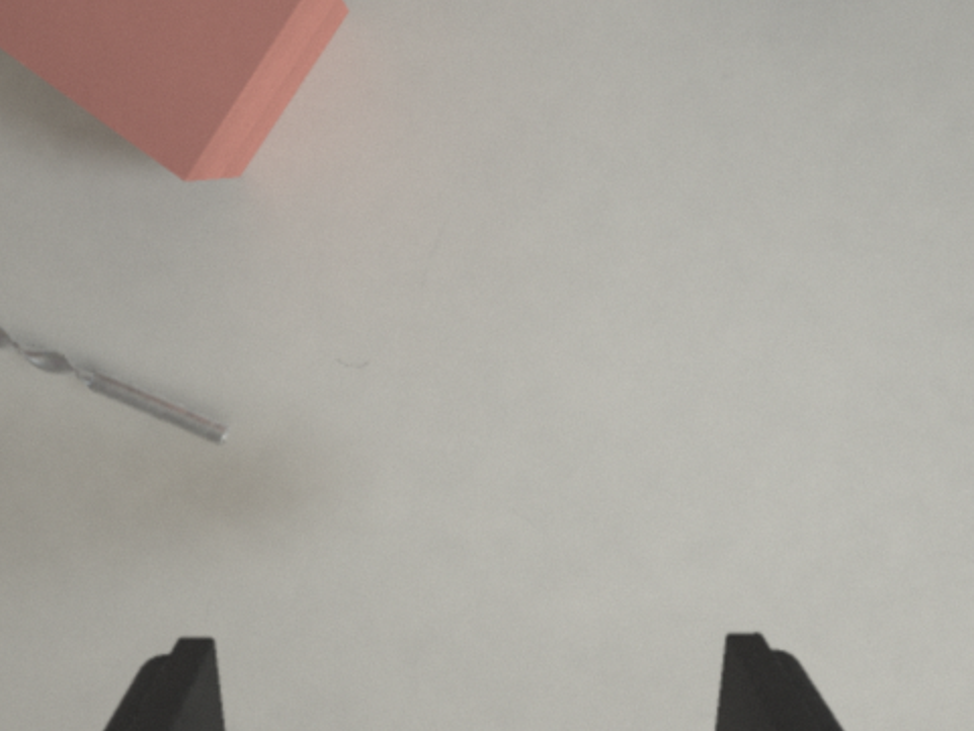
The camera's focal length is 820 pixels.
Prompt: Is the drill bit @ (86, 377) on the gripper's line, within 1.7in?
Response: No.

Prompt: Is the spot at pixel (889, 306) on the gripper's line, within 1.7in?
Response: No.

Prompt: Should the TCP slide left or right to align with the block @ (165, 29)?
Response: left

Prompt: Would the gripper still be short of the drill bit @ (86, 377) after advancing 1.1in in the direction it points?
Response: Yes.

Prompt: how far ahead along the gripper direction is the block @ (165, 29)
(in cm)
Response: 3.8

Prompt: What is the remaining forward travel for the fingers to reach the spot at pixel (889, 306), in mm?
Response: 78

